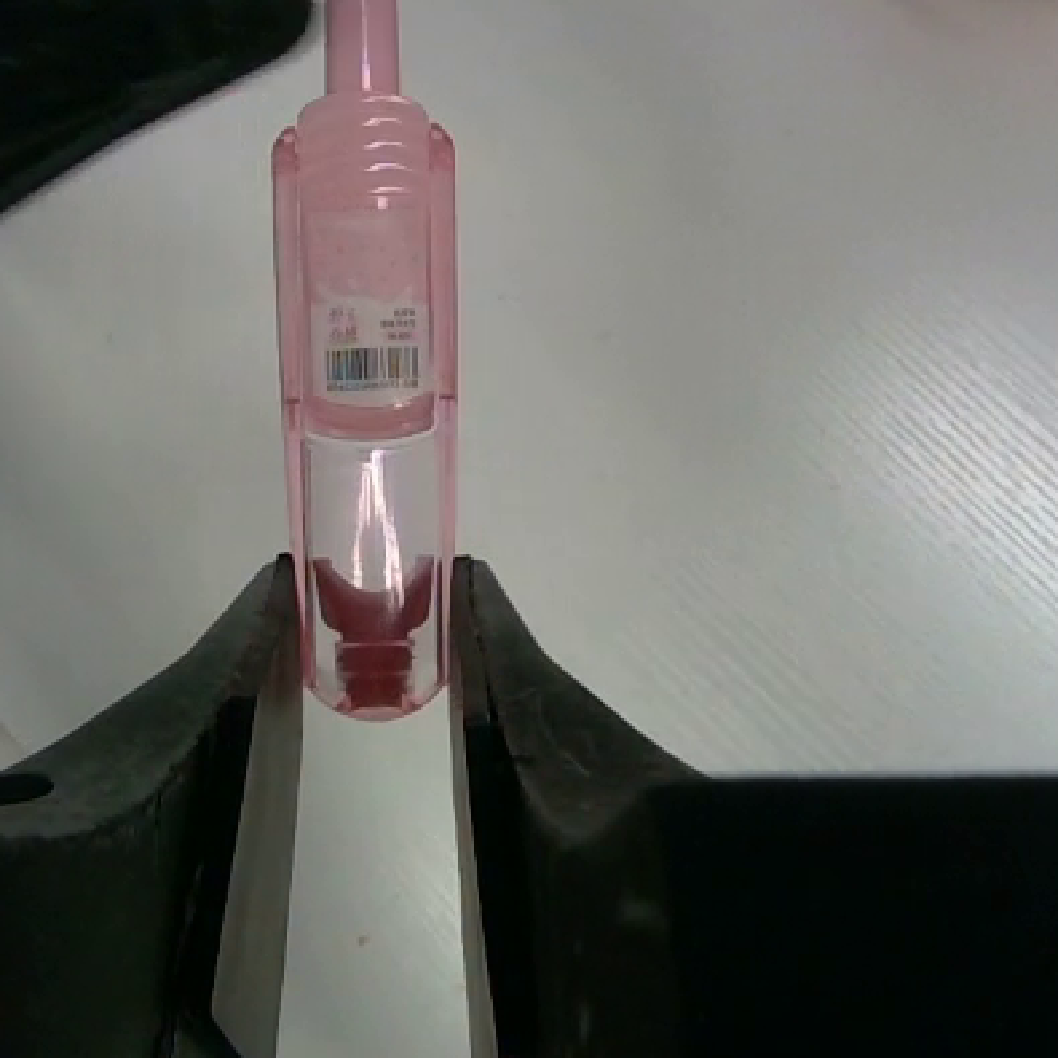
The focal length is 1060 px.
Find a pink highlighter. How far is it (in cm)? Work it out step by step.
Pixel: (362, 170)
Edge pixels: (280, 307), (457, 303)
Apparent span = √((457 − 280)² + (307 − 303)²) = 177 px
True span ≈ 2.6 cm
Depth = focal length × true span / apparent span = 1060 × 2.6 / 177 = 15.6 cm
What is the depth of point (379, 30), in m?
0.156
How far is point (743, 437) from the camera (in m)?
0.345
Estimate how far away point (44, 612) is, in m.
0.394
